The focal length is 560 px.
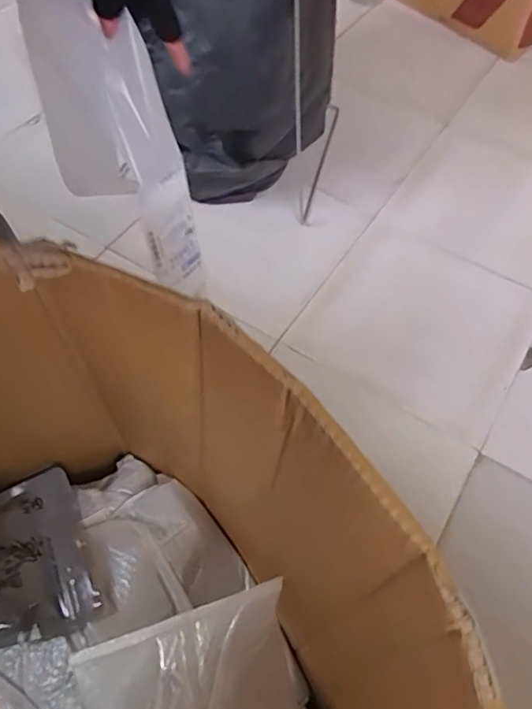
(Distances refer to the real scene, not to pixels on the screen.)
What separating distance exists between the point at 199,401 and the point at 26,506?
30.1 cm

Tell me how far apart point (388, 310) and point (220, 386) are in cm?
93.1

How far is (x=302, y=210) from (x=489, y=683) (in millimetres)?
1323

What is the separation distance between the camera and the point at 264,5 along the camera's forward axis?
1039mm

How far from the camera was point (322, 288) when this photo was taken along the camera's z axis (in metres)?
1.353

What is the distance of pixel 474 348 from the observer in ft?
4.114

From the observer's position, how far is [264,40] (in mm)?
1090

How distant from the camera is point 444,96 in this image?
1784mm

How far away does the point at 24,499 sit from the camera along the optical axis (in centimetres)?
64.9

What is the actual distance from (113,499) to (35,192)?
118.1 cm

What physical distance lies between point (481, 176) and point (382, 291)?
55.9cm

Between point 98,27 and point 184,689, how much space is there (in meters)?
0.584

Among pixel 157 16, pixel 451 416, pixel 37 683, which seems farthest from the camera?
pixel 451 416

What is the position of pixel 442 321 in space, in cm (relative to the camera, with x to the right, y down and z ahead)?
(40.7, -7.4, 129.3)

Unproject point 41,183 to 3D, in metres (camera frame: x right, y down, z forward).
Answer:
(-0.612, -0.465, 1.589)

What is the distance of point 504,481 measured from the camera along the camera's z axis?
1.136 m

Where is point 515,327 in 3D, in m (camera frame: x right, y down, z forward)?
(0.586, -0.063, 1.310)

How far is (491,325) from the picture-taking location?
1306 mm

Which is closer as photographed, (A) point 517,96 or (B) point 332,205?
(B) point 332,205

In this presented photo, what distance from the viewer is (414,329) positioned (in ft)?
4.138

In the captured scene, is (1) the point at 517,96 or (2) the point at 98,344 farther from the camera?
(1) the point at 517,96

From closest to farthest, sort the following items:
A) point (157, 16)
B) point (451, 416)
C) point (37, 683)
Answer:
1. point (157, 16)
2. point (37, 683)
3. point (451, 416)

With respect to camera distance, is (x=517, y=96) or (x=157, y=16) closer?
(x=157, y=16)
